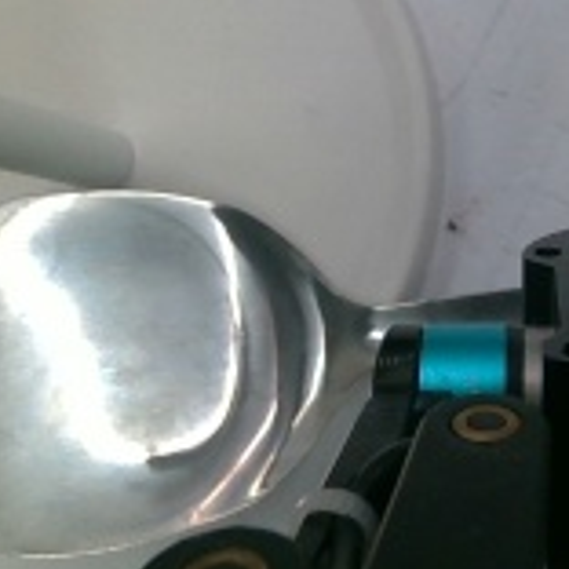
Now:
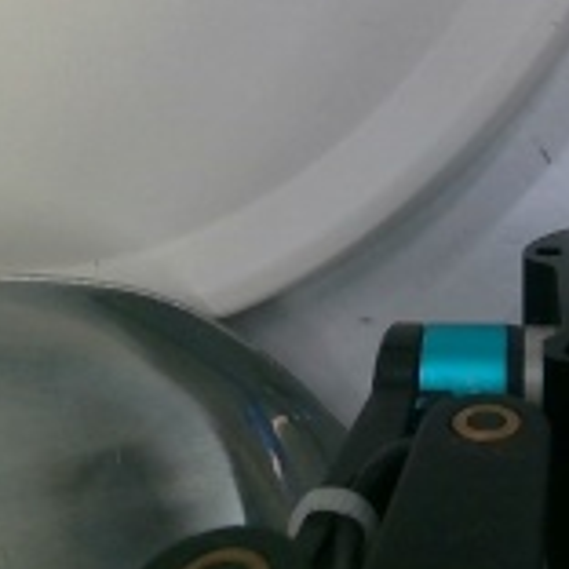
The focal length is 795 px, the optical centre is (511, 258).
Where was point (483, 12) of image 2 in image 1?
[381, 260]
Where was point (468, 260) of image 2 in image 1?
hidden
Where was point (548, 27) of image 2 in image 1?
[413, 257]
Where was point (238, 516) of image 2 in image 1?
hidden
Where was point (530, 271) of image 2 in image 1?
on the gripper
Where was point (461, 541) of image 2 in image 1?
on the gripper
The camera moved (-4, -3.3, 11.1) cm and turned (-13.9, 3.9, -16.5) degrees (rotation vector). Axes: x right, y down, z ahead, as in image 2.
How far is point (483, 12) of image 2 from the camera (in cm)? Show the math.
Same point in image 1: (381, 260)
Lens distortion: small
With the camera's turn undone = (381, 260) rotated by (13.9, -3.9, 16.5) degrees = (353, 17)
Parallax in x = 353 - 483 = -130 px
Pixels from centre = 353 - 511 = -158 px
Depth = (focal length * move right - pixels from centre * move ahead) / parallax = (795 * (-4) - (-158) * 11.1) / (-130) = (-3180 - (-1753.8)) / (-130) = -1426.2 / (-130) = 11.0 cm
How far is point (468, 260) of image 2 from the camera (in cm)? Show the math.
Same point in image 1: hidden, so can't triangulate
Depth by eye ~ 12.5 cm
